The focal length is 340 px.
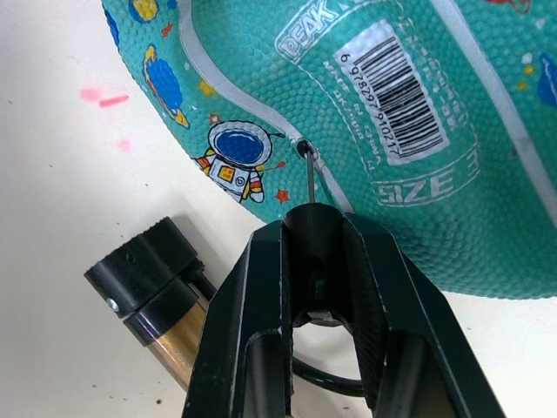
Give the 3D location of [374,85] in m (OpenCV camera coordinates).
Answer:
(0.023, -0.028, 0.080)

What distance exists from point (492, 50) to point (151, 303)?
14.9cm

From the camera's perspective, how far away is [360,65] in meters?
0.08

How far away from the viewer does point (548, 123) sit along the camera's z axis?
0.07 metres

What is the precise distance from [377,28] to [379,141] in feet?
0.09

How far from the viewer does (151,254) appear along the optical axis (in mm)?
154

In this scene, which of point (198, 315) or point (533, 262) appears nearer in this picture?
point (533, 262)

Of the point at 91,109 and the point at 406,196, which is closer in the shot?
the point at 406,196

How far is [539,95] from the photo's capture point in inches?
2.91

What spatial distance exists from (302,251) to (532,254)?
0.198 feet

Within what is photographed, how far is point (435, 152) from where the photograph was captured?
0.266ft

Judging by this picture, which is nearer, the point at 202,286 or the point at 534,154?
the point at 534,154

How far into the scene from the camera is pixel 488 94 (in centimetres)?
7.7

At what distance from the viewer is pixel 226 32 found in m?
0.10

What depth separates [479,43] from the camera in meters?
0.07

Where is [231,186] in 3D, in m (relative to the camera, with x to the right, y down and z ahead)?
(-0.016, -0.007, 0.124)

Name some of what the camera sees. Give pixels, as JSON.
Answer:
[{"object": "needle", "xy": [311, 178]}]

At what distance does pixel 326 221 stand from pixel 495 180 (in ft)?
0.14
